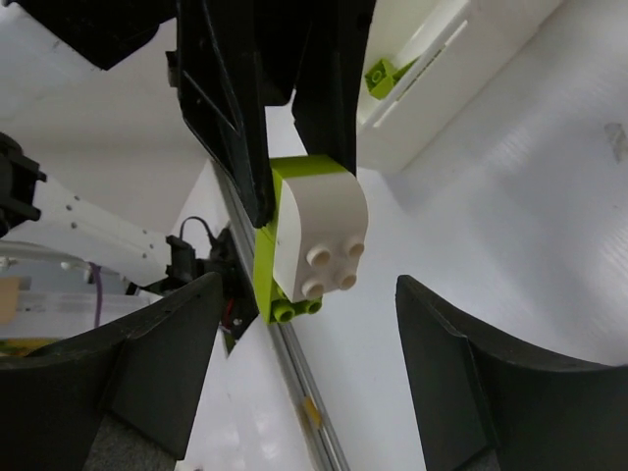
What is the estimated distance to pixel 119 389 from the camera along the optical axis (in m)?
0.07

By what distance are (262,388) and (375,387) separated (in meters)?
0.21

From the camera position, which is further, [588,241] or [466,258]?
[466,258]

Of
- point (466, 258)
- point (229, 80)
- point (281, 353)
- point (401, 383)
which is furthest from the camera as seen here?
point (281, 353)

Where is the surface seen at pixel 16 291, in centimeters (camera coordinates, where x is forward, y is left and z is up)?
(73.7, 59.3, -11.5)

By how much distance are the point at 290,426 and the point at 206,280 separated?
41.6cm

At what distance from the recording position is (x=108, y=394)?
0.07 meters

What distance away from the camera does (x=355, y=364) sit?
424 mm

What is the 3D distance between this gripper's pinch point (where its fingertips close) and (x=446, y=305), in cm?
5.8

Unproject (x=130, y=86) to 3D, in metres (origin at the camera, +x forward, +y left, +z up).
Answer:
(0.657, 0.332, 0.251)

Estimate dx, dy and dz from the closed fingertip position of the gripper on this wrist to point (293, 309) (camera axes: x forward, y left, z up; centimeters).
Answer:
(3.6, 0.8, -1.8)

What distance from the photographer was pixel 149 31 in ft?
0.74

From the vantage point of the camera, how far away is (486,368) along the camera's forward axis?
0.07 m

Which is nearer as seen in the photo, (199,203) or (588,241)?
(588,241)

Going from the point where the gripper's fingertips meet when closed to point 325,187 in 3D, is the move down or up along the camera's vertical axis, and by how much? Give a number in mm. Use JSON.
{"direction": "up", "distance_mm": 36}

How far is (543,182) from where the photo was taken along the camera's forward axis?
307 millimetres

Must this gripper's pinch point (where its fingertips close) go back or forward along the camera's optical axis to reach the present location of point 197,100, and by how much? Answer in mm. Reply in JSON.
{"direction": "forward", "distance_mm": 33}

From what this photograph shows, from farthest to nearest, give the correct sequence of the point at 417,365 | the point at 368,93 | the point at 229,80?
the point at 368,93
the point at 229,80
the point at 417,365

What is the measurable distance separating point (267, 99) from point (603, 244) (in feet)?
0.82

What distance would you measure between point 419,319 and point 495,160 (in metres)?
0.28

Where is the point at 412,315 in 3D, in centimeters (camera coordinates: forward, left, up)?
(11.7, -2.7, -2.5)

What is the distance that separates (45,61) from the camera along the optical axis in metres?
0.23

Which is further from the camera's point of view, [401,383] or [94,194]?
[94,194]

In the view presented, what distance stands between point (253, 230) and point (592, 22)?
1.621ft

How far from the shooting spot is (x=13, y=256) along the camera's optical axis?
2.281ft

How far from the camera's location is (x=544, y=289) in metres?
0.29

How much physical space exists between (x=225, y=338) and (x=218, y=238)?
177 millimetres
